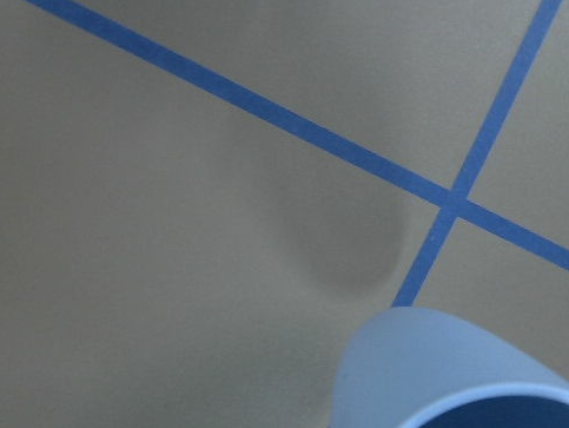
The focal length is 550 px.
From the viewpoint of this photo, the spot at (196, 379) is 29 centimeters away.
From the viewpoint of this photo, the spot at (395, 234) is 28 centimeters away.
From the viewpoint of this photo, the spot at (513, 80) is 27 centimeters away.
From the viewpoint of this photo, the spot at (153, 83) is 26 centimeters away.
